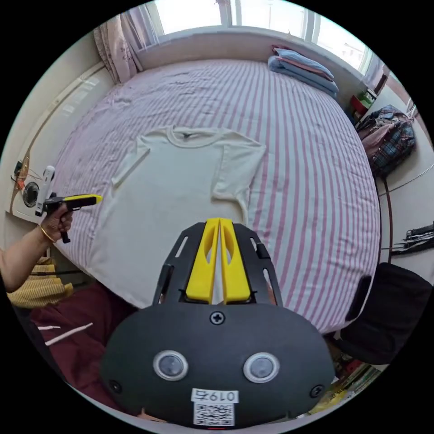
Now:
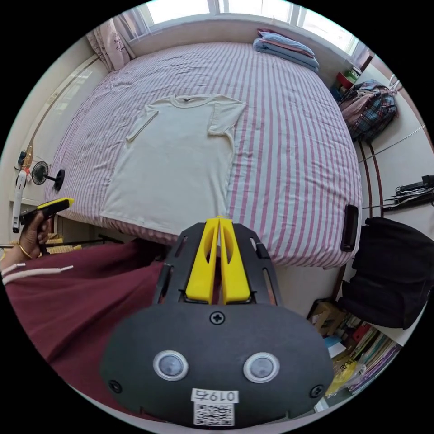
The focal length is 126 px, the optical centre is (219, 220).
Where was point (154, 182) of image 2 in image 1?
[142, 257]
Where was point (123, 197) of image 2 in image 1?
[108, 262]
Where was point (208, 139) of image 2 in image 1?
[212, 204]
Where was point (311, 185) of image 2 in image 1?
[332, 268]
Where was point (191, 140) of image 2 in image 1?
[189, 204]
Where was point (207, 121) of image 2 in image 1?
[213, 174]
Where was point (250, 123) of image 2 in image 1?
[270, 181]
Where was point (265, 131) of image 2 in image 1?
[288, 194]
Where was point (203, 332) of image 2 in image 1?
on the gripper
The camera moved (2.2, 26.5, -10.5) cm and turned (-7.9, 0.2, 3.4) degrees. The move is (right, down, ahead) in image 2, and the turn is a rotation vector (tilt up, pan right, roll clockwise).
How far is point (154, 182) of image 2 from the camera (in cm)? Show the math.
Same point in image 1: (142, 257)
Lens distortion: too large to triangulate
Estimated depth ≈ 51.6 cm
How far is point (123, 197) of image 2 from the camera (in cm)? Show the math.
Same point in image 1: (108, 262)
Lens distortion: too large to triangulate
Estimated depth ≈ 52.2 cm
